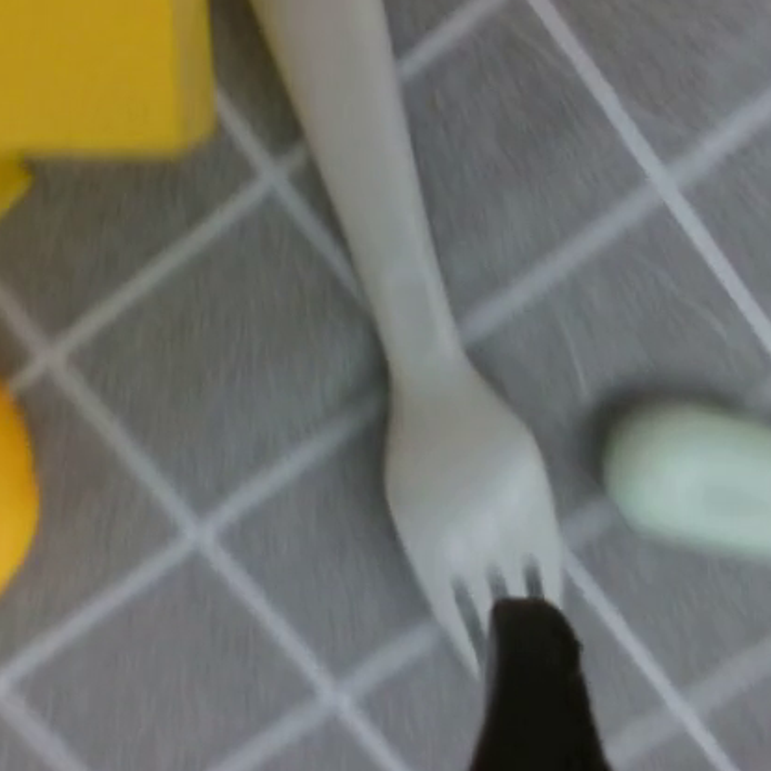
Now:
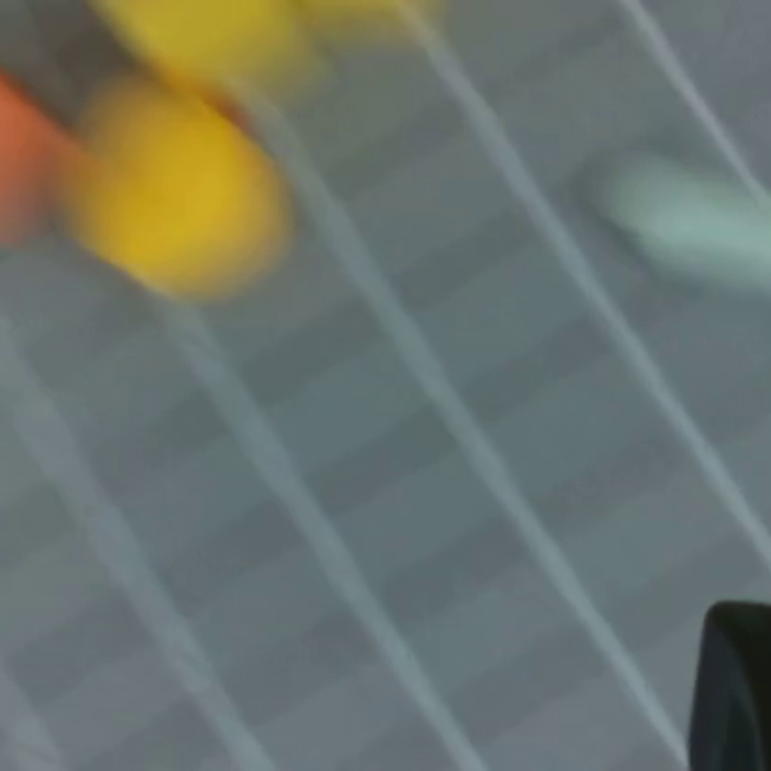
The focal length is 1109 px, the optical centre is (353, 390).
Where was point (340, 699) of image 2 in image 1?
out of view
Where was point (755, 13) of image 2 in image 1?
out of view
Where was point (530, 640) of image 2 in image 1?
out of view
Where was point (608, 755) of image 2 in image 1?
out of view
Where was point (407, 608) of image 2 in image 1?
out of view
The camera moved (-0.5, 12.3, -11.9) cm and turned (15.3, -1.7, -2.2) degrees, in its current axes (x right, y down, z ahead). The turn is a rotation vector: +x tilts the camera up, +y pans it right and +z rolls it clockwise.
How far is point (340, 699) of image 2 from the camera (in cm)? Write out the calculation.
Match in image 1: out of view, so can't triangulate
Estimated depth ≈ 31.3 cm
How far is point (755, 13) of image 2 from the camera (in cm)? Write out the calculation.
Match in image 1: out of view, so can't triangulate
Estimated depth ≈ 29.4 cm
